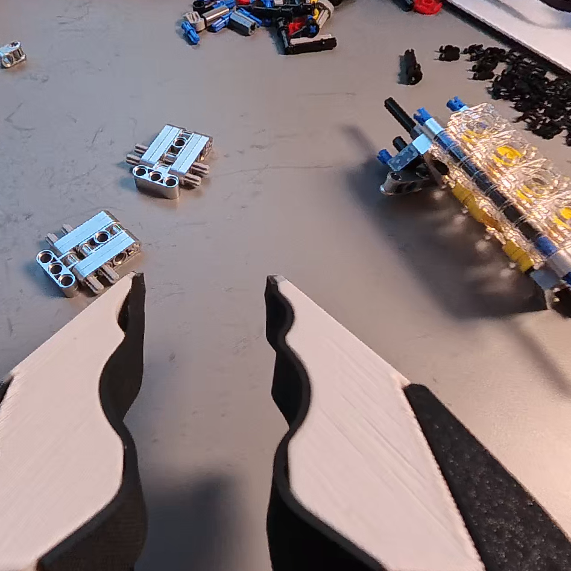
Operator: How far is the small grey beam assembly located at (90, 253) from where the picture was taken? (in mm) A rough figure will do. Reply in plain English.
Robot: The small grey beam assembly located at (90, 253) sits about 197mm away.
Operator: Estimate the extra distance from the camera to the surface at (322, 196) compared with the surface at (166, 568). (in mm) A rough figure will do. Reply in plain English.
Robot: Estimated 93mm.
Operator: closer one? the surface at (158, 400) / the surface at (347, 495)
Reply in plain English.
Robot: That's the surface at (347, 495).
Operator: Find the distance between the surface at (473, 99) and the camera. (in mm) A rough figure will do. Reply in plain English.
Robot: Looks like 279mm.
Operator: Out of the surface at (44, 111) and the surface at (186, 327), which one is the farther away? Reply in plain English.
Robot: The more distant is the surface at (44, 111).
